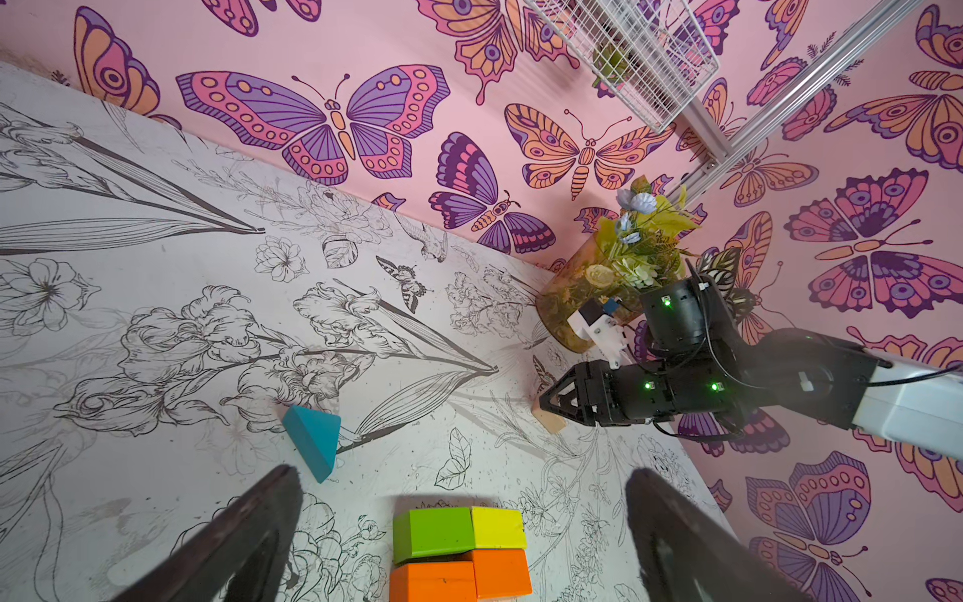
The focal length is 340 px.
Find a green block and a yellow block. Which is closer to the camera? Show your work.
Green block: at (433, 532), depth ~ 27.0 cm
Yellow block: at (499, 528), depth ~ 30.7 cm
Depths: 27.0 < 30.7
Closer to the camera: green block
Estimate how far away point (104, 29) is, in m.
0.353
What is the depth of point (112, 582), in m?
0.185
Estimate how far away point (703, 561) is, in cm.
6.8
